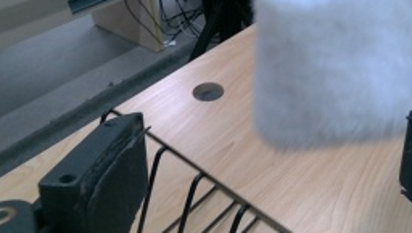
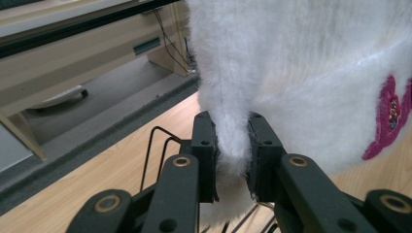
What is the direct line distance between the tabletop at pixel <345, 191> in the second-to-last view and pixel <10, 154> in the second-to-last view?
Approximately 1296 mm
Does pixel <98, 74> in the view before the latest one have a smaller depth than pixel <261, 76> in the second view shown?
No
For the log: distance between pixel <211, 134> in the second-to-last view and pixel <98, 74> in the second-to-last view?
Approximately 1344 mm
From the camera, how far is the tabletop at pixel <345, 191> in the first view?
Approximately 383 mm
